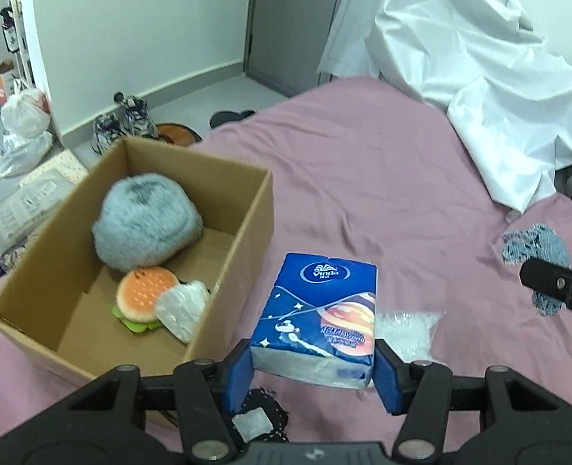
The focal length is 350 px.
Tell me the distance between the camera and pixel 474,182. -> 45.2 cm
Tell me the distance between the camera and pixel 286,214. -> 37.2 cm
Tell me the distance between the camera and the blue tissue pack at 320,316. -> 13.5 cm
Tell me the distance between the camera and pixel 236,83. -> 153.2 cm
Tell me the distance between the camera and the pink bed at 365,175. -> 43.2 cm
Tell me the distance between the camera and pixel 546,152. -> 54.0 cm
